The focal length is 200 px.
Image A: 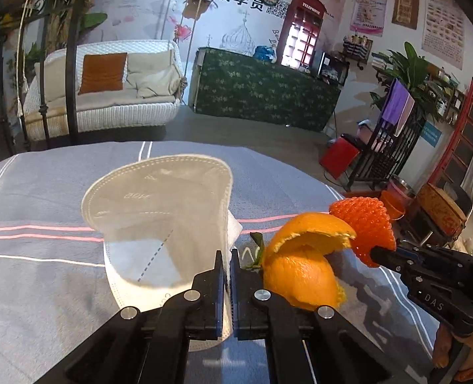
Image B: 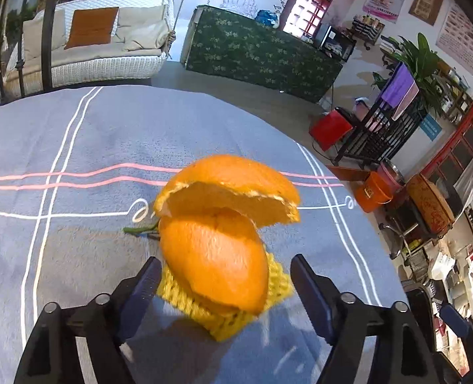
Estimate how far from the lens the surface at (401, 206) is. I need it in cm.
153.8 cm

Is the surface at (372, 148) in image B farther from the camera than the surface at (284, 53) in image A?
no

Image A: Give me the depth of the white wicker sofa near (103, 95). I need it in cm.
107.0 cm

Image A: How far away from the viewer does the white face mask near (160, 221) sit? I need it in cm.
15.3 cm

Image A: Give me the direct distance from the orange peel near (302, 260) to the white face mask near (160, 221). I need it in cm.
12.0 cm

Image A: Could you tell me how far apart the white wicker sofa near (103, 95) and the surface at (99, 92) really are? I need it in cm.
12.1 cm

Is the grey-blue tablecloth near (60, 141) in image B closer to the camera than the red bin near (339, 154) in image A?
yes

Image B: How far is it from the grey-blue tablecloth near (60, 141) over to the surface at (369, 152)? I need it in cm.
205.5 cm

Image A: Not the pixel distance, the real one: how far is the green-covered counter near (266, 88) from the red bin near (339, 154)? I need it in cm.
112.1 cm

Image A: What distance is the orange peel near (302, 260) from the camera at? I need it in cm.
15.5 cm

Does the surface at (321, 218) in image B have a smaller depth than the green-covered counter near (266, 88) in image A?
yes

